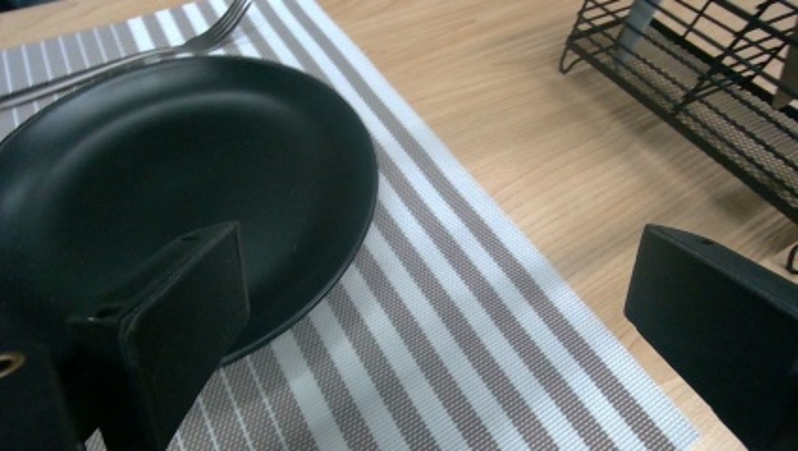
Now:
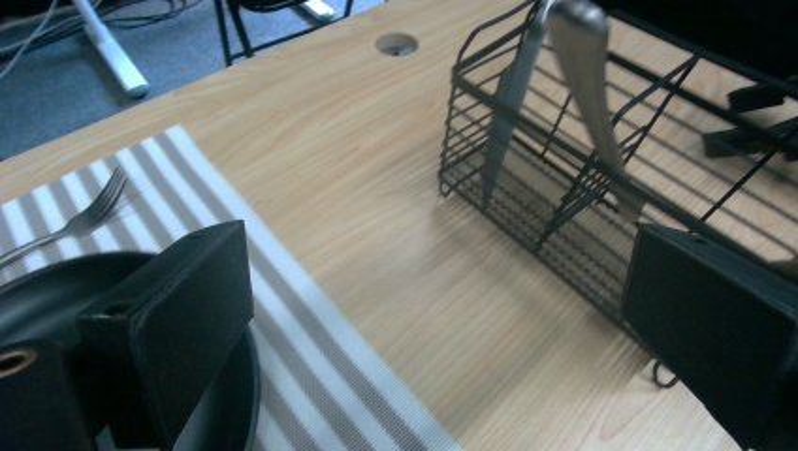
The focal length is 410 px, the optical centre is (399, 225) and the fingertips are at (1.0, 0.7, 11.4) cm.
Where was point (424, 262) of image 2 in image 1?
[539, 125]
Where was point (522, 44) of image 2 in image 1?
out of view
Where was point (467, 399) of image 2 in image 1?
[579, 247]
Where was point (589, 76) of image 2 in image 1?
out of view
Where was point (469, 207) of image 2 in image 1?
[592, 84]
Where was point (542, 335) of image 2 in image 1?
[663, 207]
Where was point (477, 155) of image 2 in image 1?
[614, 28]
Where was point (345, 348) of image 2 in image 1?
[454, 183]
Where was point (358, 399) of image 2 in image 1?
[466, 226]
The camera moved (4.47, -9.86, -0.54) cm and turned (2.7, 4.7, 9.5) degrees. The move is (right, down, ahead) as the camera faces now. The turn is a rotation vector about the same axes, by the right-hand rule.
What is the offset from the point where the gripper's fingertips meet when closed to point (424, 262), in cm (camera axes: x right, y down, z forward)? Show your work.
Match in image 1: (539, 125)
Lens distortion: small
Without the rotation = (539, 125) rotated by (-2.7, -4.7, -9.5) degrees = (485, 129)
Parallax in y = 129 − 262 = -133 px
Pixels from centre = 129 − 225 = -96 px
Depth = (focal length × move down − pixels from centre × move ahead) ÷ parallax = (410 × (-9.86) − (-96) × (-0.54)) ÷ (-133) = (-4042.6 − 51.84) ÷ (-133) = -4094.44 ÷ (-133) = 30.8 cm
Right of the camera = (x − centre x) × depth ÷ focal length = (424 − 399) × 30.8 ÷ 410 = 1.9 cm
Down from the camera = (y − centre y) × depth ÷ focal length = (262 − 225) × 30.8 ÷ 410 = 2.8 cm
From the fingertips = (right, down, depth) − fingertips = (1.9, 2.8, 30.8) − (1.0, 0.7, 11.4) = (0.9, 2.1, 19.4) cm
If I closed now, would that point be between the fingertips? no
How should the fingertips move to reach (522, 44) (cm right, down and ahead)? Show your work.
Match in image 1: out of view, so can't triangulate
Depth ≈ 26.6 cm
Right of the camera ≈ 8.0 cm
Down from the camera ≈ -11.9 cm
From the fingertips = (right, down, depth) − fingertips = (8.0, -11.9, 26.6) − (1.0, 0.7, 11.4) = (7.0, -12.6, 15.2) cm
If I closed now, would that point be between the fingertips? no
